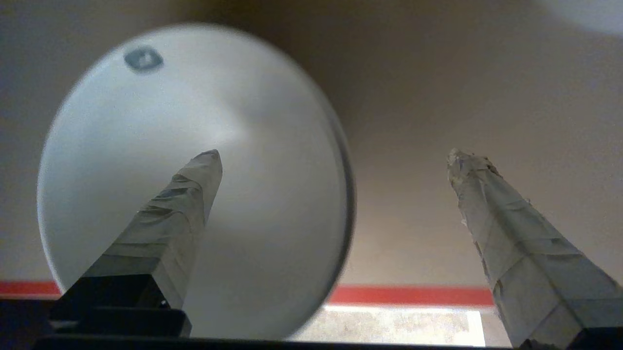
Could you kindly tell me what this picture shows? It shows a close view from a gripper, with its two taped fingers over a round, pale dish-like object on a dull surface.
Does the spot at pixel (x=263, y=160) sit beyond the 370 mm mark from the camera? no
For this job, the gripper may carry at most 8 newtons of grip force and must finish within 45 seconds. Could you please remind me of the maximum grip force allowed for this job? The maximum grip force allowed is 8 newtons.
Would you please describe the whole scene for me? Two gripper fingers wrapped in pale, worn tape reach into view above a dim brownish-grey surface. A round white dish-like object with a small dark mark near its rim lies on the left, partly behind one finger. A red strip runs across the lower part of the view, with a brighter speckled area below it.
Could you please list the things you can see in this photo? I can see a round white dish-like object, two tape-wrapped gripper fingers, a plain brownish-grey surface and a red strip.
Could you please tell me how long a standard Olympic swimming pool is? 50 metres
